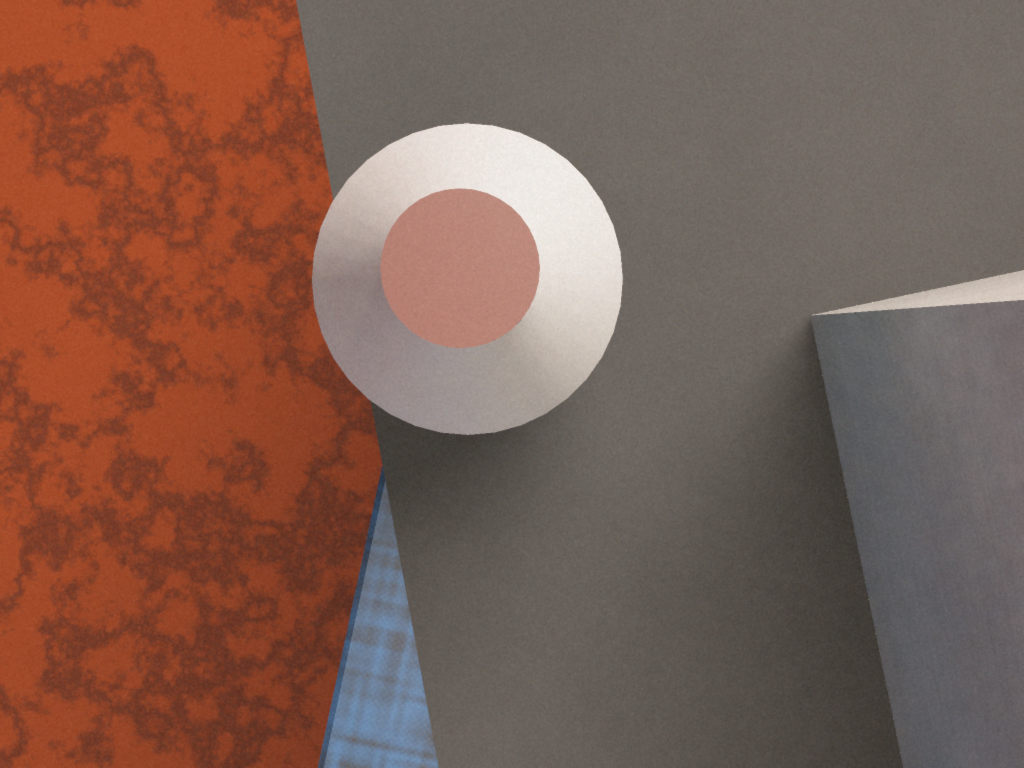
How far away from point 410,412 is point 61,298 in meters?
0.933

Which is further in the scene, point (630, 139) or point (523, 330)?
point (630, 139)

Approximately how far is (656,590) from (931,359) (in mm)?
155

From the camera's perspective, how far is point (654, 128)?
47.9cm

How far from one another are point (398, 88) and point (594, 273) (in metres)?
0.164

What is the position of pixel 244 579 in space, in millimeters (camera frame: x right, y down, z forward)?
(-210, 154, 1223)

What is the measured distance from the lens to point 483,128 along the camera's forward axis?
347 millimetres

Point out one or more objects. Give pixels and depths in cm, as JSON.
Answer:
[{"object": "bottle", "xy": [467, 279], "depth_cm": 29.3}]

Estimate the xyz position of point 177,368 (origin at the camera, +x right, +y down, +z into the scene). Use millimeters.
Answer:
(-262, -12, 1218)

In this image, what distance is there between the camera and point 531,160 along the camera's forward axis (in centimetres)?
33.9

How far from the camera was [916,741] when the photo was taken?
458 mm

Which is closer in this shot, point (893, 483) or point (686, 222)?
point (893, 483)

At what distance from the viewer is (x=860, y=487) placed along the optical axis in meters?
0.461

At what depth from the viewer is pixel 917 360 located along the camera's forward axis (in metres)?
0.366

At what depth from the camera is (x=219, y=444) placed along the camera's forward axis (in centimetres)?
122.0

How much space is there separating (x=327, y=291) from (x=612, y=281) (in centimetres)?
6.3

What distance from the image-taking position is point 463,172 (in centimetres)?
32.6

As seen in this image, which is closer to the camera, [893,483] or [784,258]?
[893,483]
